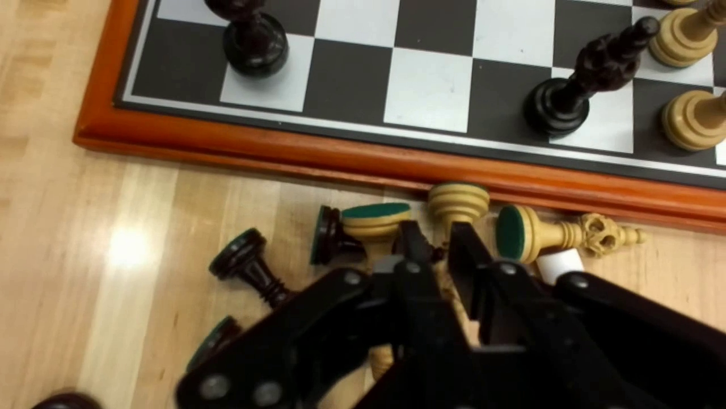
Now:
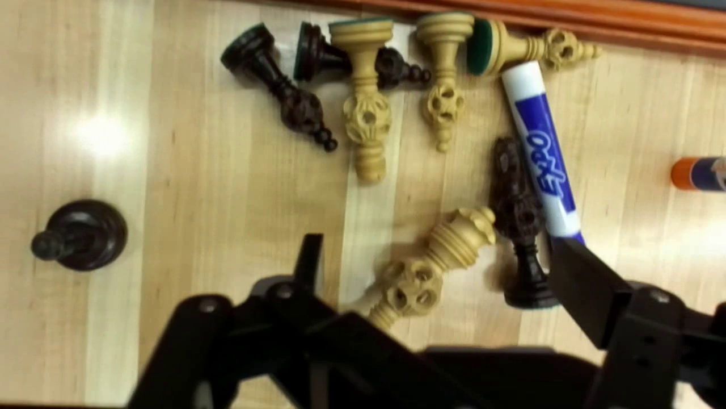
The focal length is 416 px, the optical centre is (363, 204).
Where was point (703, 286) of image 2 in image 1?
out of view
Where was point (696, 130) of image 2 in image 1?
out of view
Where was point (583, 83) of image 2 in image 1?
[631, 269]
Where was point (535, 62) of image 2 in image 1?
[574, 250]
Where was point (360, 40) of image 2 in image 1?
[380, 232]
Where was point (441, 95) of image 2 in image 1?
hidden
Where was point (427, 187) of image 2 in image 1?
hidden
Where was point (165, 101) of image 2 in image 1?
[172, 282]
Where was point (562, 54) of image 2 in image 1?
[603, 243]
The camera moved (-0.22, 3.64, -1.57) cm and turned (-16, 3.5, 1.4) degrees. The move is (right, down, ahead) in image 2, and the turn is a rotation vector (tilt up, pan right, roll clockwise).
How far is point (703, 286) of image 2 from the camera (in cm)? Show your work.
Same point in image 1: out of view, so can't triangulate
Depth ≈ 24.6 cm
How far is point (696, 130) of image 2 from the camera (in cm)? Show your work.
Same point in image 1: out of view, so can't triangulate
Depth ≈ 23.9 cm
